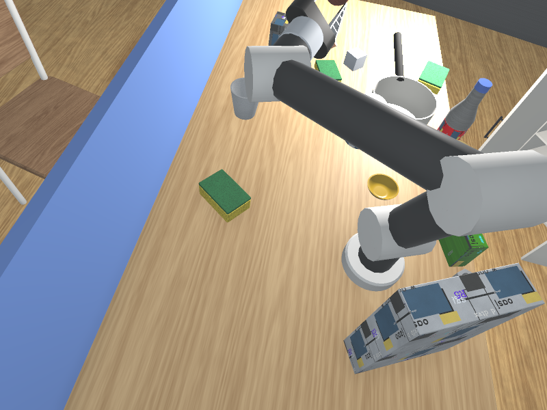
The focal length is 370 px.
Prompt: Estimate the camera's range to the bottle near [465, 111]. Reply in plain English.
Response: The camera sees the bottle near [465, 111] at a depth of 0.842 meters.

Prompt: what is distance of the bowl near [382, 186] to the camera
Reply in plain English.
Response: From the look of it, the bowl near [382, 186] is 0.897 meters from the camera.

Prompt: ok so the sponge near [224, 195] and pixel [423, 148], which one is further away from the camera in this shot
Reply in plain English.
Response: Depth comparison of the sponge near [224, 195] and pixel [423, 148]: the farther is the sponge near [224, 195].

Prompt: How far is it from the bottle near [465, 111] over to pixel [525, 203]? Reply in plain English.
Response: The bottle near [465, 111] and pixel [525, 203] are 0.515 meters apart.

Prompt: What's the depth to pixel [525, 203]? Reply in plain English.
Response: Pixel [525, 203] lies at roughly 0.402 meters from the camera.

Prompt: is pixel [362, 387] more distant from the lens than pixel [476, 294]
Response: Yes.

